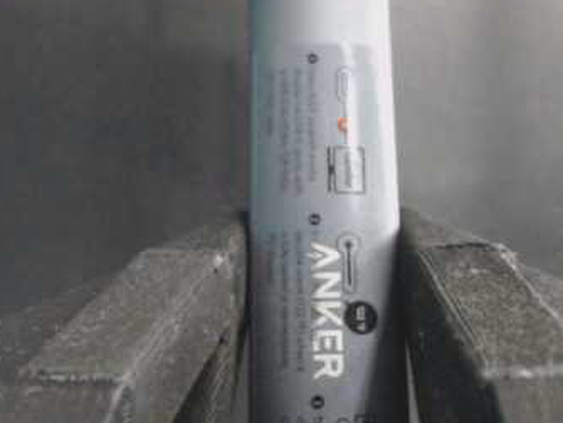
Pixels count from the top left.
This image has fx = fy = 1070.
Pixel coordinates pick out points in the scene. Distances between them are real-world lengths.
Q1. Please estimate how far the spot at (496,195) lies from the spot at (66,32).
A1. 75 mm.

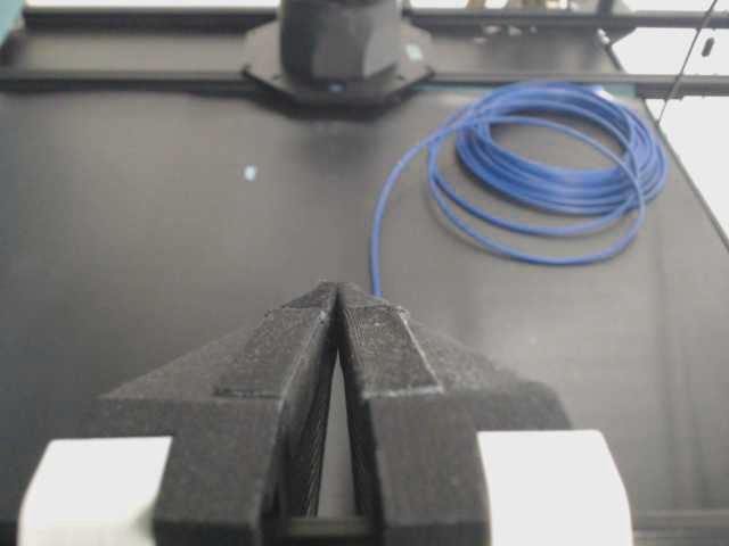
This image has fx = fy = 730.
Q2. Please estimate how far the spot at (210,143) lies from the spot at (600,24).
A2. 371 mm.

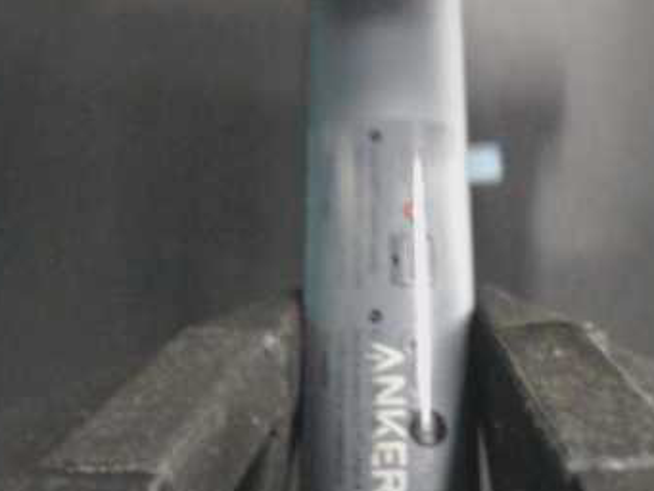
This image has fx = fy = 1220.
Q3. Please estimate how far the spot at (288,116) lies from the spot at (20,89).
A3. 34 mm.

